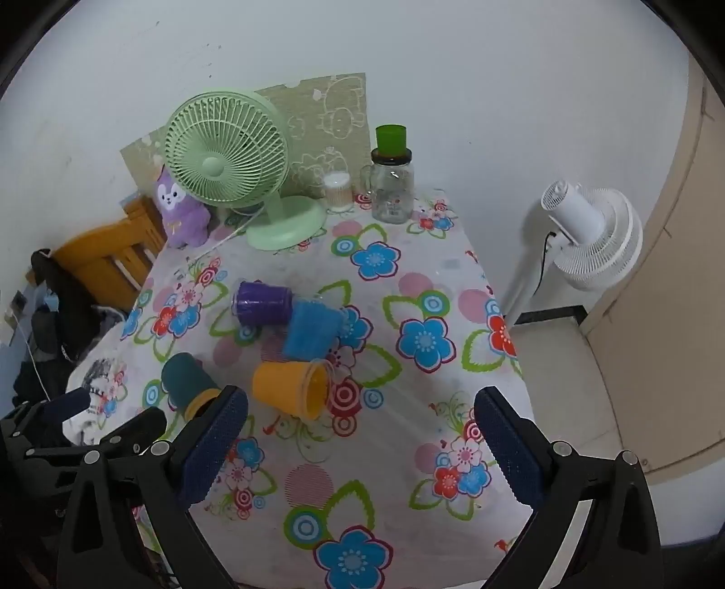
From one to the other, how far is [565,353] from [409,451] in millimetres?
1218

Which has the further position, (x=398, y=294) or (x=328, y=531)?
(x=398, y=294)

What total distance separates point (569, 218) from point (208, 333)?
764 mm

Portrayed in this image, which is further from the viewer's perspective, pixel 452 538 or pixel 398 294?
pixel 398 294

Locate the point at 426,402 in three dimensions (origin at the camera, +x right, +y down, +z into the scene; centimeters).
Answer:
(8.1, 11.2, 32.1)

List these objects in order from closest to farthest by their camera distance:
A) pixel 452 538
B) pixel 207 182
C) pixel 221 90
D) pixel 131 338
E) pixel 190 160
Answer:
pixel 452 538 < pixel 221 90 < pixel 190 160 < pixel 207 182 < pixel 131 338

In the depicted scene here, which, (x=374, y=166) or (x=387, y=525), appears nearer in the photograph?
(x=387, y=525)

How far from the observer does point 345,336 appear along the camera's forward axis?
15.23 inches

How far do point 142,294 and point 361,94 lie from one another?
0.63 metres

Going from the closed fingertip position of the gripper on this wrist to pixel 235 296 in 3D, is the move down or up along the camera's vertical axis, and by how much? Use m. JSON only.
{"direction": "up", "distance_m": 0.056}

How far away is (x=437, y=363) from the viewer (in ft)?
1.15

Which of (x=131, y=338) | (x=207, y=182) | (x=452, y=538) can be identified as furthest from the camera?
(x=131, y=338)

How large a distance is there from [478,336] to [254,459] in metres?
0.34

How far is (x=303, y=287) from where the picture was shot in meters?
0.45

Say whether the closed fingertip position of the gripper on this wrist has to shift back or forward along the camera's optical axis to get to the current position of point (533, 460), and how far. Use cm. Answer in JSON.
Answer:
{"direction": "back", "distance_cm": 6.8}

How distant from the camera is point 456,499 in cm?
24.5

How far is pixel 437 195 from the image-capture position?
585 millimetres

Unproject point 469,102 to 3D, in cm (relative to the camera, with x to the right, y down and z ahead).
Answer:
(23.1, -44.1, 43.6)

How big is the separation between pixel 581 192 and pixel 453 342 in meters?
0.53

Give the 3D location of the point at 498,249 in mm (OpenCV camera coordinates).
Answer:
(430, -190, 781)

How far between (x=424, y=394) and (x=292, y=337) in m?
0.18

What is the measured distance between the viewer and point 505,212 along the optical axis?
26.35 inches

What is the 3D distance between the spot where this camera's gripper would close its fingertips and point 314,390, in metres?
0.20

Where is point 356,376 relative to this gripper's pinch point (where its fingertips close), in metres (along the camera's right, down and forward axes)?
(-0.006, 0.048, 0.221)

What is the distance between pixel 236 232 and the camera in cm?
54.8

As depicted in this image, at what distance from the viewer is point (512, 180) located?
588mm

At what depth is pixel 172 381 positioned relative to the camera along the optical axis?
0.31 meters
